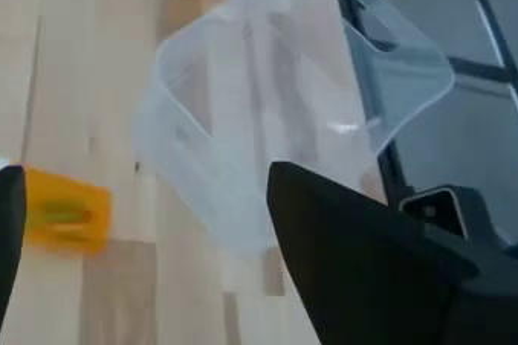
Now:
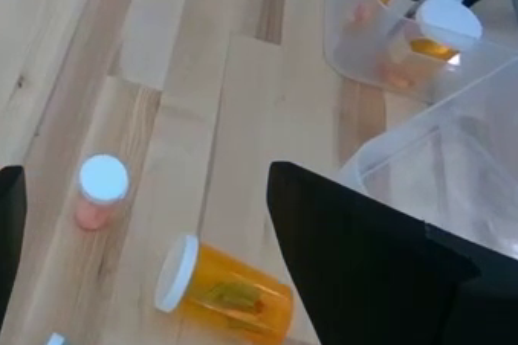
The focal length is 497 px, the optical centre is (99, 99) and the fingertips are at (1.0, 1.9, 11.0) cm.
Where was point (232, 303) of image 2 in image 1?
[60, 219]
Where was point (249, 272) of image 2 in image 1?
[70, 184]
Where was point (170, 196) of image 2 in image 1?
out of view
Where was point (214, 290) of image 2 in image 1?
[42, 210]
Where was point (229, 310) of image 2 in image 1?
[57, 225]
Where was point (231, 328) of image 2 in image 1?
[61, 242]
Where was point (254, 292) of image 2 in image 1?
[79, 203]
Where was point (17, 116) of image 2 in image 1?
out of view
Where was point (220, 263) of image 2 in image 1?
[47, 182]
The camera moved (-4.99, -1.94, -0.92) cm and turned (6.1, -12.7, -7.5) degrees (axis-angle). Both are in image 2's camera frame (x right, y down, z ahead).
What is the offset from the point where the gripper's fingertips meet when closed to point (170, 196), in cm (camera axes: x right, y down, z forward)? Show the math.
Match in image 1: out of view, so can't triangulate
Depth ≈ 33.4 cm
Right of the camera = (x − centre x) × depth ÷ focal length = (170 − 99) × 33.4 ÷ 497 = 4.8 cm
Down from the camera = (y − centre y) × depth ÷ focal length = (196 − 99) × 33.4 ÷ 497 = 6.5 cm
From the fingertips = (right, down, depth) − fingertips = (4.8, 6.5, 33.4) − (1.0, 1.9, 11.0) = (3.8, 4.6, 22.4) cm
Would the fingertips close on that exact spot? no
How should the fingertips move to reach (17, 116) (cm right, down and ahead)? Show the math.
Match in image 1: out of view, so can't triangulate
Depth ≈ 35.1 cm
Right of the camera = (x − centre x) × depth ÷ focal length = (17 − 99) × 35.1 ÷ 497 = -5.8 cm
Down from the camera = (y − centre y) × depth ÷ focal length = (116 − 99) × 35.1 ÷ 497 = 1.2 cm
From the fingertips = (right, down, depth) − fingertips = (-5.8, 1.2, 35.1) − (1.0, 1.9, 11.0) = (-6.8, -0.7, 24.1) cm
Would the fingertips close on that exact spot? no
